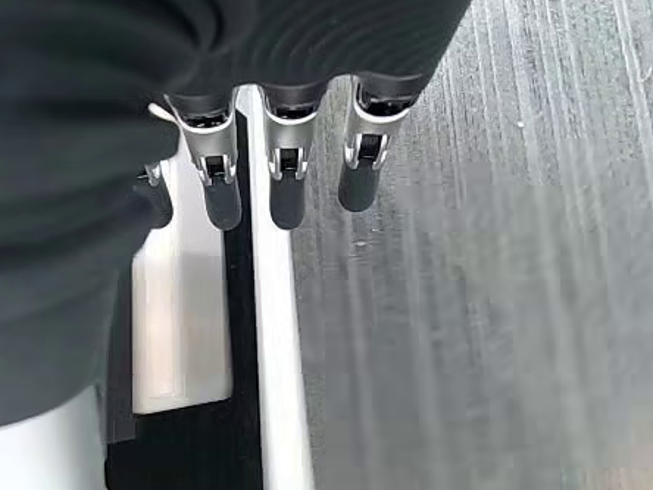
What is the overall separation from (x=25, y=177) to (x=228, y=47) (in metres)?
0.034

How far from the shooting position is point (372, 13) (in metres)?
0.070

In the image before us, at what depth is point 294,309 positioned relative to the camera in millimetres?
494

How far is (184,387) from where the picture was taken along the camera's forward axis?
33.0cm

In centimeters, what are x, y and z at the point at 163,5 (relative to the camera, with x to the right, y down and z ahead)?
(-1.7, -2.5, 4.9)

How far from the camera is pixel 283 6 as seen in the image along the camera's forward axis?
0.207ft

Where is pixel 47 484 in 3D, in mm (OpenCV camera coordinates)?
(-53, 46, 79)

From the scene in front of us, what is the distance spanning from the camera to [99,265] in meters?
0.062

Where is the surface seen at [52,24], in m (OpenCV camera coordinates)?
(-0.025, -0.020, 0.041)

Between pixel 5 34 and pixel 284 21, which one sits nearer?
pixel 5 34

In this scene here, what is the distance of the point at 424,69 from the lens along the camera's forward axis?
9.4cm

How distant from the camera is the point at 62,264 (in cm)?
5.6

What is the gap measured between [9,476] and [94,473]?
2.1 cm

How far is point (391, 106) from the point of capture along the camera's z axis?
0.132m

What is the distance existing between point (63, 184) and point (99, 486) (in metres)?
0.078

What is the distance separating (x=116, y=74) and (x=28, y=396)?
0.171ft

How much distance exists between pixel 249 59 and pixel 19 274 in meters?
0.044

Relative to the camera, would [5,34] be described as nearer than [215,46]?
Yes

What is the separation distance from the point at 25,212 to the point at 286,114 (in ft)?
0.332

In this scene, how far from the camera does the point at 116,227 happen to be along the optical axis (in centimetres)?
6.1
